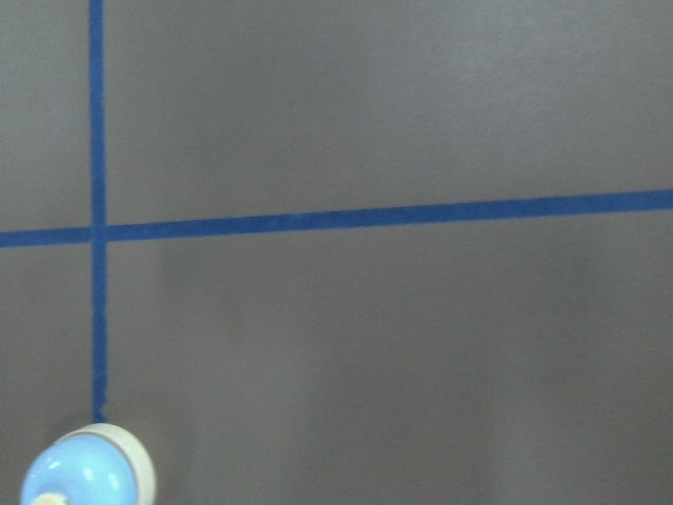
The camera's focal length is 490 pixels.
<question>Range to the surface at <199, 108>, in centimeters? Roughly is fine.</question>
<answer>About 29cm</answer>
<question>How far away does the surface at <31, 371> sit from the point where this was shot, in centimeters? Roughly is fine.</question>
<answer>About 29cm</answer>
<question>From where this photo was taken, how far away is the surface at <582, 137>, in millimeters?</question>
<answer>About 251mm</answer>
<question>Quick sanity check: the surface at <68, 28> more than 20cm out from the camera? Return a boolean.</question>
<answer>True</answer>
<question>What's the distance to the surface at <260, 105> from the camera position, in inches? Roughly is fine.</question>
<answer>About 11in</answer>
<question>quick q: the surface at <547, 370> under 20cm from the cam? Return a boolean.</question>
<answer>False</answer>
